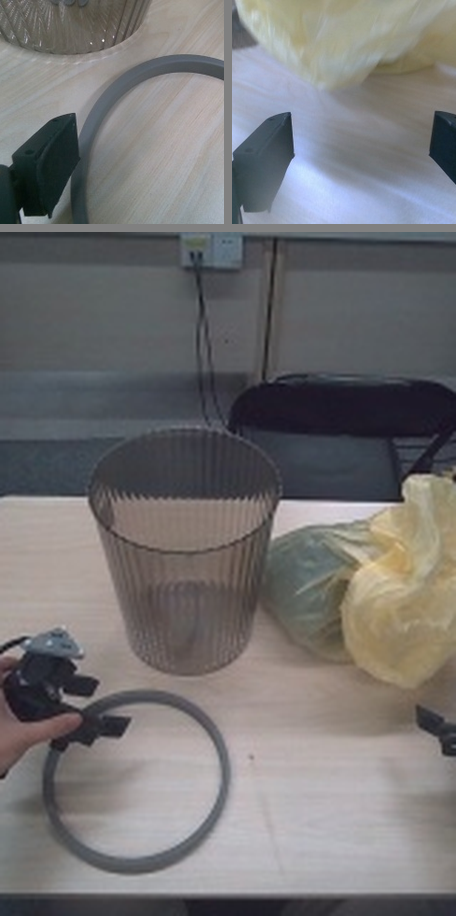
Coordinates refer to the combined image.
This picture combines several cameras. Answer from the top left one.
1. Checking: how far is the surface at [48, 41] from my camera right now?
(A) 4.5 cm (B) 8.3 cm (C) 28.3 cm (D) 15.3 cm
(D)
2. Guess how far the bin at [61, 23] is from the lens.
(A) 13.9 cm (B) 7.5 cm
(A)
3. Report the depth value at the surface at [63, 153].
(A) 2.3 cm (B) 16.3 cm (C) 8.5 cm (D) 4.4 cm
(C)
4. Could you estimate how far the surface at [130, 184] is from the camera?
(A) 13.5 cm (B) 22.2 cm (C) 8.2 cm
(A)
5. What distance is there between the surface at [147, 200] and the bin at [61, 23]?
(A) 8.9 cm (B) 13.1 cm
(B)
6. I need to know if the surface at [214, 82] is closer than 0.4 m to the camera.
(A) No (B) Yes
(B)
